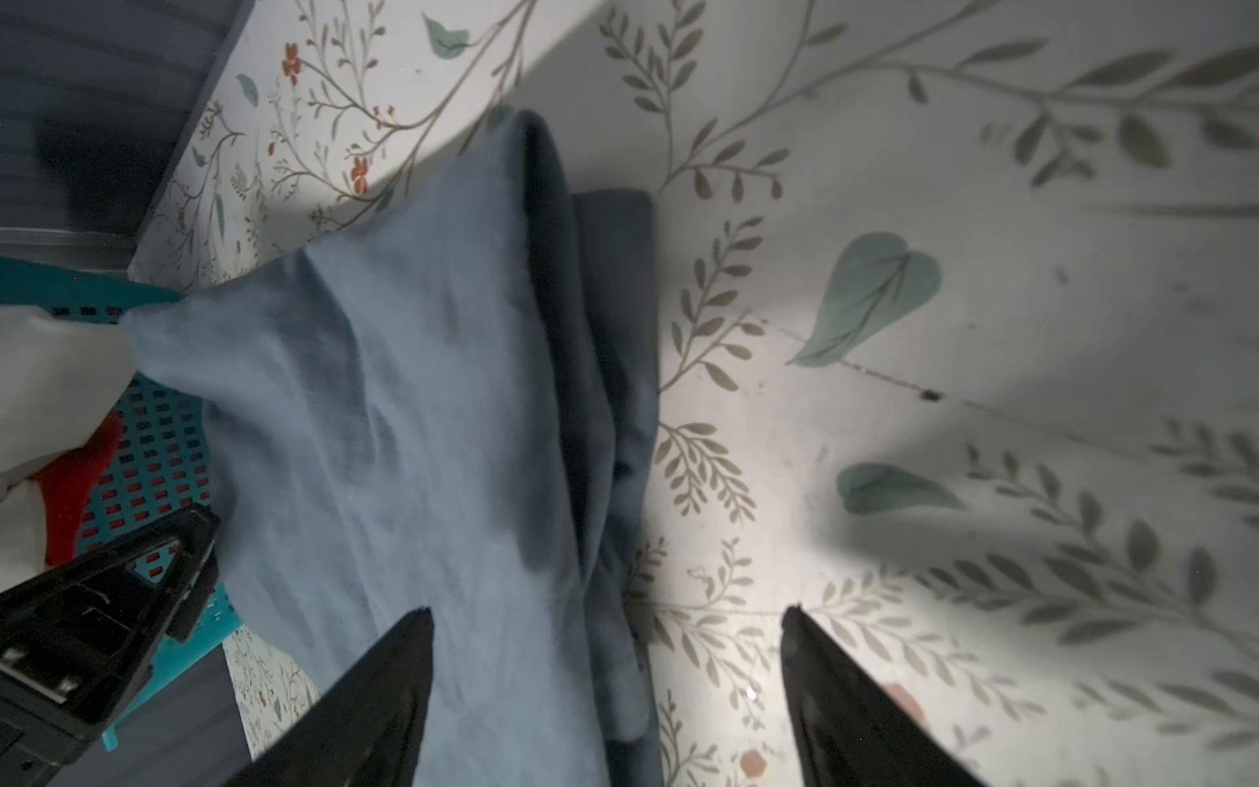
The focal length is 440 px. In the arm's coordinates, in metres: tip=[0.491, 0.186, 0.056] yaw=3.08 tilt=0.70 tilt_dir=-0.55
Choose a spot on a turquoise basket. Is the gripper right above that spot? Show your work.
Turquoise basket: pixel (155, 477)
Spot straight below the gripper: (690, 548)
Offset right in the image ≈ -0.430 m
Offset up in the image ≈ -0.058 m, ignoring height (the point only appears above the landing spot because of the viewpoint)
Image right, in the arm's axes = (cos(yaw), sin(yaw)) = (cos(3.08), sin(3.08)) = (-0.998, 0.062)
Image up, in the arm's axes = (-sin(yaw), cos(yaw)) = (-0.062, -0.998)
Move = offset right * image right + offset up * image up = -0.430 * (-0.998, 0.062) + (-0.058) * (-0.062, -0.998) = (0.433, 0.031) m
Goal = tip + move = (0.491, 0.186) + (0.433, 0.031) = (0.924, 0.217) m
Length of the move = sqrt(0.433^2 + 0.031^2) = 0.434 m
Lined up (within 0.02 m)? 0.434 >= 0.02, so no
